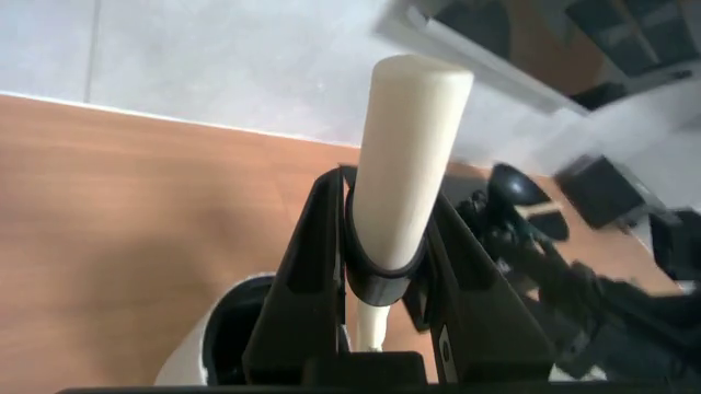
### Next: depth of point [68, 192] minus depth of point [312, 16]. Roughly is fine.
About -13 centimetres

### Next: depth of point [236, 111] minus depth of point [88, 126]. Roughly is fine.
About 18 centimetres

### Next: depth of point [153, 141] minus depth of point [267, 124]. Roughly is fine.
About -18 centimetres

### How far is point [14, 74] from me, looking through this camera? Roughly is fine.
About 52 centimetres

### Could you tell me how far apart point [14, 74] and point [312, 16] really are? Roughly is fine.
About 46 centimetres

